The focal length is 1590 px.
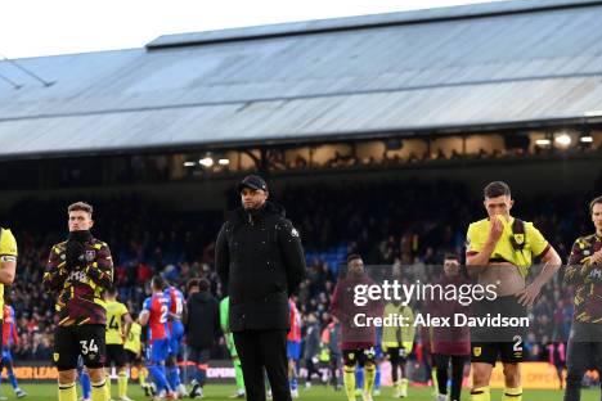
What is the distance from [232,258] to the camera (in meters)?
14.0

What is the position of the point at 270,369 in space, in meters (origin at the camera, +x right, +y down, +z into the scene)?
(-0.26, 1.48, 13.87)

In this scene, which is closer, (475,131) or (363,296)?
(363,296)

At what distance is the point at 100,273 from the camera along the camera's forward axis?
14467mm

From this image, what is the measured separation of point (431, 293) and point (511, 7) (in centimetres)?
2707

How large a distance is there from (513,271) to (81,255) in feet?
13.0

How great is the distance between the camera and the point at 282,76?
160 ft

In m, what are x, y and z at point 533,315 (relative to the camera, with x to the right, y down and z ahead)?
(5.49, 2.72, 37.57)

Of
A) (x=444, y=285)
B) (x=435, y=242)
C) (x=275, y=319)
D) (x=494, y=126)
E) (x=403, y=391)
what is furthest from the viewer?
(x=435, y=242)

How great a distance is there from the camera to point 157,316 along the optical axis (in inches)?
1078

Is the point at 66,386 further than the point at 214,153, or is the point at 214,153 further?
the point at 214,153

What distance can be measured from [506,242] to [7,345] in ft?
58.5

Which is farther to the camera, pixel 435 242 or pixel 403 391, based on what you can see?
pixel 435 242

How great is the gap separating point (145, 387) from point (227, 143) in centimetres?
1498

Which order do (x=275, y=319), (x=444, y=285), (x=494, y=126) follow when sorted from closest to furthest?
(x=275, y=319)
(x=444, y=285)
(x=494, y=126)

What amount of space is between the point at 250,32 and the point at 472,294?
135 feet

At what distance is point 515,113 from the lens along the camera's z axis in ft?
126

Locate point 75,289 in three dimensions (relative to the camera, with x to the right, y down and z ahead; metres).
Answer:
(-2.06, 0.82, 14.44)

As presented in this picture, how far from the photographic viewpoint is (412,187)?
1940 inches

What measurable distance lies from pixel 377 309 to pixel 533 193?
23715 mm

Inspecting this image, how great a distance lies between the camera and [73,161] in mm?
55298

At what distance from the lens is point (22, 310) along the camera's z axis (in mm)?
47989

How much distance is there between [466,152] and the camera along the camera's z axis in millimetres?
49230
